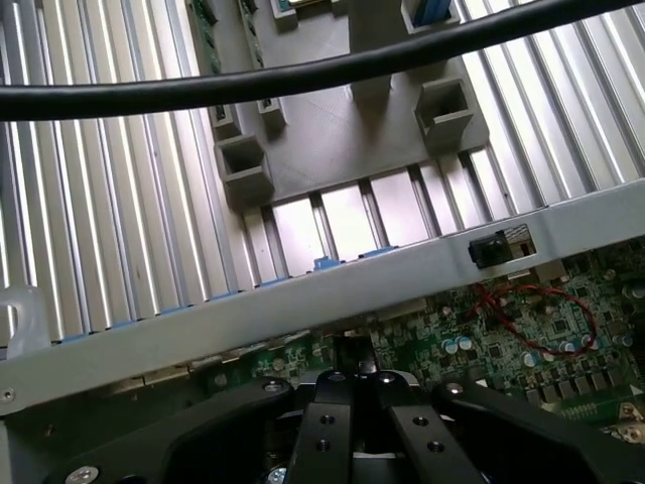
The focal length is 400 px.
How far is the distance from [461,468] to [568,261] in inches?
9.51

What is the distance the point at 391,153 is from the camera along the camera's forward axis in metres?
0.307

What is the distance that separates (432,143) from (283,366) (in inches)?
7.70

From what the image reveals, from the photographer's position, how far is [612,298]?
0.848 ft

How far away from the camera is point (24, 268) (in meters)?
0.318

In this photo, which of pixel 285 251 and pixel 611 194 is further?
pixel 285 251

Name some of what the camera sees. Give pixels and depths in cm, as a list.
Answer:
- green circuit board (526,331): 26.0 cm
- case wall (303,304): 12.5 cm

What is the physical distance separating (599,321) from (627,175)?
11.6 cm

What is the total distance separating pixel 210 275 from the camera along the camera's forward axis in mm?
306

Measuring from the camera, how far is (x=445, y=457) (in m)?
0.075

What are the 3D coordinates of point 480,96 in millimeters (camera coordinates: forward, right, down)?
(314, 126, -120)

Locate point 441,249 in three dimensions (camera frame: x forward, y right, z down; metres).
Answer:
(0.124, 0.038, 0.001)

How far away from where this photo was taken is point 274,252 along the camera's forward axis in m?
0.307

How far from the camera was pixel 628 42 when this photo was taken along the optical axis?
308mm

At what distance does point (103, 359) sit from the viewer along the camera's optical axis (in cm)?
12.7

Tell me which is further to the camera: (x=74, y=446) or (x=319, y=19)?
(x=319, y=19)

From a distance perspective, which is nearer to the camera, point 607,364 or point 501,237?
point 501,237

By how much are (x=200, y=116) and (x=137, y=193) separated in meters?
0.082
